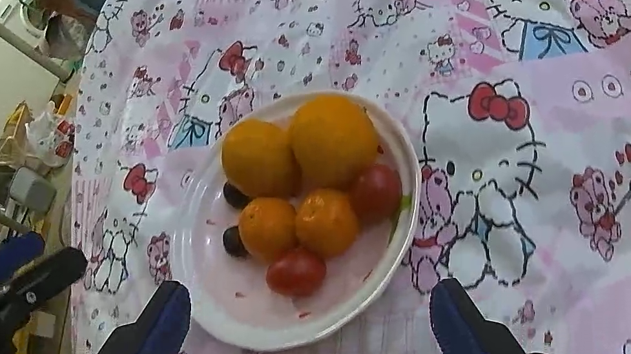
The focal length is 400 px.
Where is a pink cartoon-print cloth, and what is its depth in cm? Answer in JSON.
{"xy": [592, 8], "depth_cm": 21.3}
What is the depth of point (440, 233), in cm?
22.7
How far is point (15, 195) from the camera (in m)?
1.600
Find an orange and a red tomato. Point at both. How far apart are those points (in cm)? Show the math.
Orange: at (334, 139), depth ≈ 24.4 cm
Red tomato: at (298, 273), depth ≈ 24.3 cm
Gap in the image plane ≈ 8.5 cm
Depth gap = 24.4 - 24.3 = 0.1 cm
Straight-line distance = √(gap in the image plane² + depth gap²) = √(8.5² + 0.1²) = 8.5 cm
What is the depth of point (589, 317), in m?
0.162
